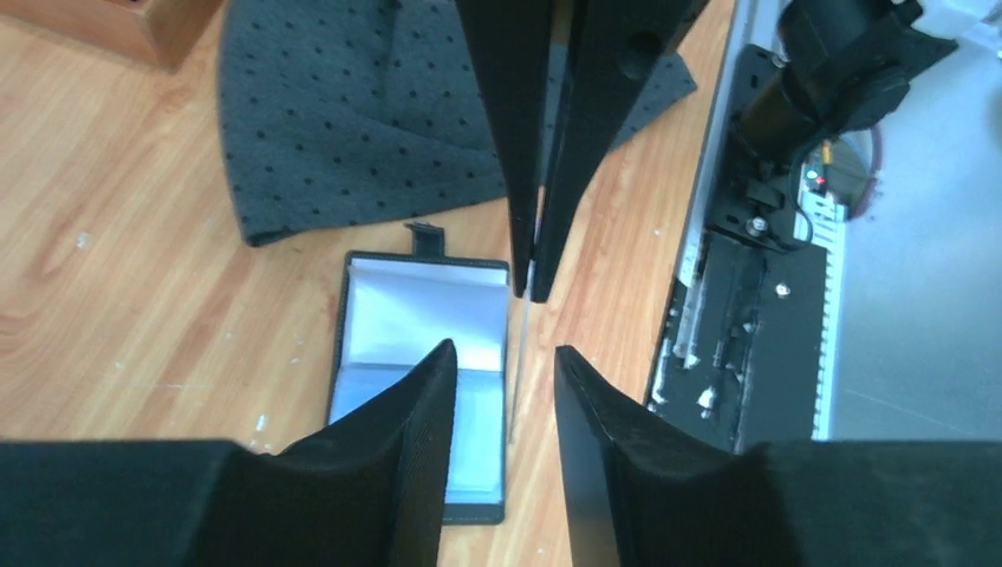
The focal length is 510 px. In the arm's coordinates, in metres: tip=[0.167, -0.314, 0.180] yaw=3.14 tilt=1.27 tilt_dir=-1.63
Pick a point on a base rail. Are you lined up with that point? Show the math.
Base rail: pixel (756, 343)
Going straight down, the gripper lands at: (461, 426)
Offset right in the image ≈ 0.205 m
Offset up in the image ≈ 0.065 m
Image right, in the arm's axes = (cos(yaw), sin(yaw)) = (cos(3.14), sin(3.14)) = (-1.000, 0.002)
Image up, in the arm's axes = (-sin(yaw), cos(yaw)) = (-0.002, -1.000)
Move = offset right × image right + offset up × image up = 0.205 × (-1.000, 0.002) + 0.065 × (-0.002, -1.000) = (-0.205, -0.065) m
Goal = tip + move = (0.167, -0.314) + (-0.205, -0.065) = (-0.038, -0.379) m
Length of the move = √((-0.205)² + (-0.065)²) = 0.215 m
Lined up (within 0.02 m)? 0.215 ≥ 0.02, so no
